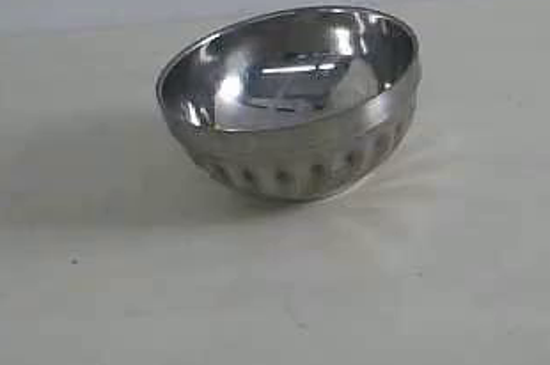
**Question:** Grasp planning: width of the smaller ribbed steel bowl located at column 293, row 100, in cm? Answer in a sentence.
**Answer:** The real-world width of the smaller ribbed steel bowl located at column 293, row 100 is close to 12.1 cm.

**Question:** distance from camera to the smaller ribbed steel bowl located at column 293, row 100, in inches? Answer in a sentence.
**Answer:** The smaller ribbed steel bowl located at column 293, row 100 lies at roughly 18.9 in from the camera.

